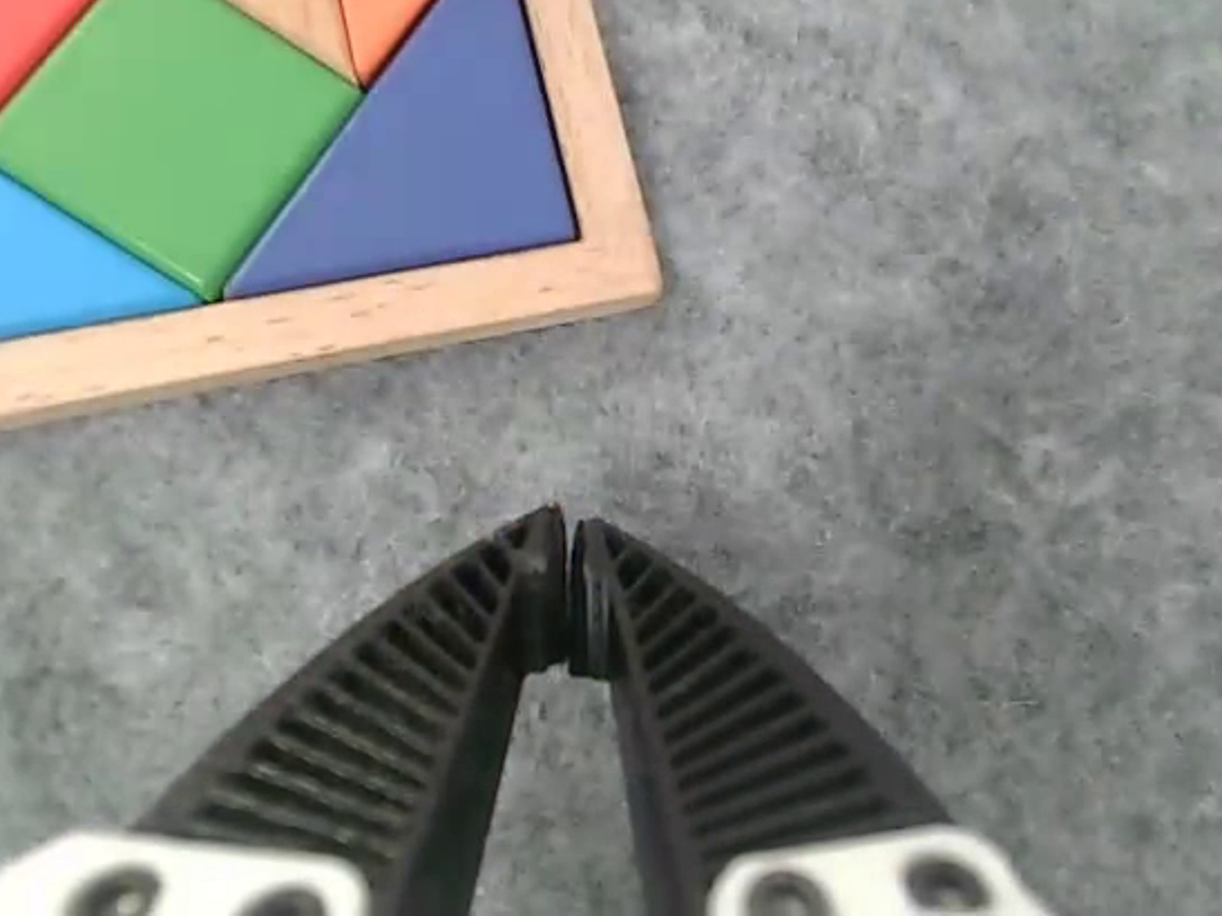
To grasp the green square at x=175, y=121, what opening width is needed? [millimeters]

Roughly 37 mm

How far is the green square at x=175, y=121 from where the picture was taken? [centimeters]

Roughly 13.9 cm

